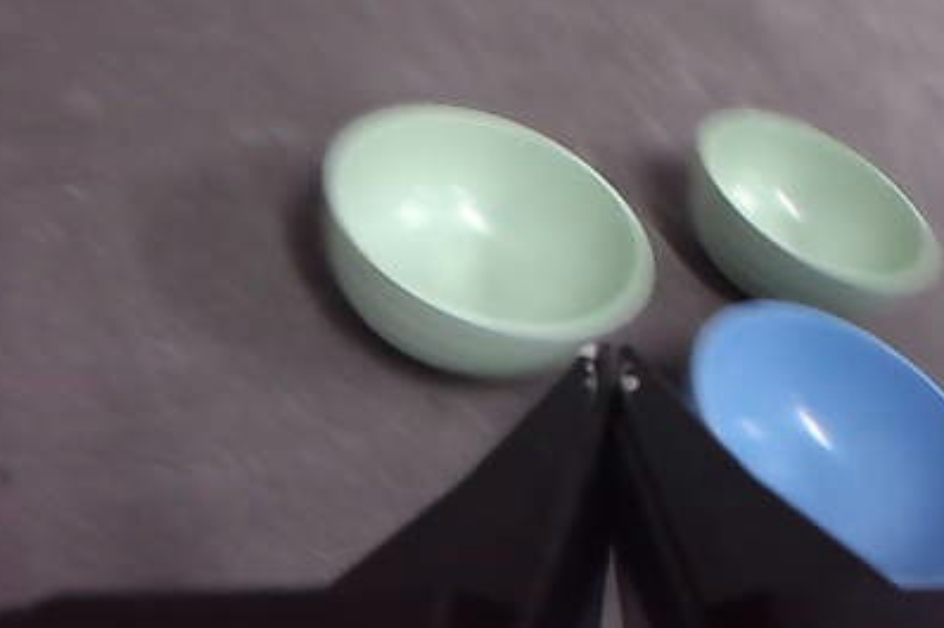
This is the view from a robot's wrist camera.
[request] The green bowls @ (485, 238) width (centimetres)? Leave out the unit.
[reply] 13.9
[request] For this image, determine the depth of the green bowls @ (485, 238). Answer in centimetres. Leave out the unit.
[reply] 49.3
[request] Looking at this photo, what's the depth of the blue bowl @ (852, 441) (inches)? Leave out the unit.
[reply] 18.9
